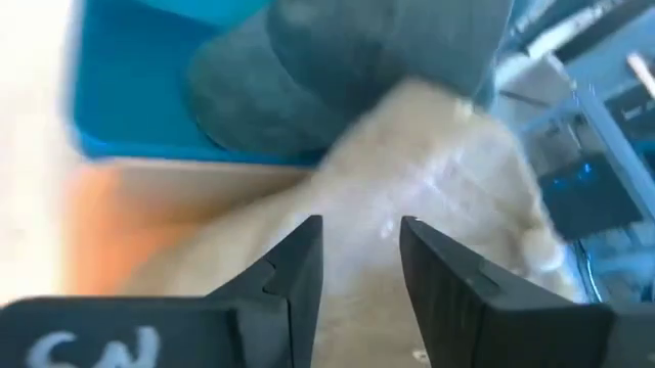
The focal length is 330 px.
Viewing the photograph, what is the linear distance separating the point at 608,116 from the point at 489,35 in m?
2.836

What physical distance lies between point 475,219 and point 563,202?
8.690 feet

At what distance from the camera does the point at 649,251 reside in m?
2.178

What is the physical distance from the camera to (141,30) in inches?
9.73

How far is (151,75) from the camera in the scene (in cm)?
23.6

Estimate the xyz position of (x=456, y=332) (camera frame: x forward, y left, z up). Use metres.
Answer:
(0.070, -0.028, -0.032)

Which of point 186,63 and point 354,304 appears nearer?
point 354,304

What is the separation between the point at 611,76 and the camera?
2.289 m

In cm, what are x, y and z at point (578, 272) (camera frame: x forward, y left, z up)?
(228.5, -175.8, -61.8)

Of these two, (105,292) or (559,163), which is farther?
(559,163)

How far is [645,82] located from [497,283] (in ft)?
9.521

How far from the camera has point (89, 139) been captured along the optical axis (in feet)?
0.447

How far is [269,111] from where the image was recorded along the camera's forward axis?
209 mm

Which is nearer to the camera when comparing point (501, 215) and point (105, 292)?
point (501, 215)

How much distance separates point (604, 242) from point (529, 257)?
2.957 m

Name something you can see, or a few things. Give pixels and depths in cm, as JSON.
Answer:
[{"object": "beige hat", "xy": [430, 204], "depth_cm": 14.2}]

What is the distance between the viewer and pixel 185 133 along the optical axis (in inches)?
9.07

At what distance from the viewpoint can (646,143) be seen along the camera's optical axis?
2.123m
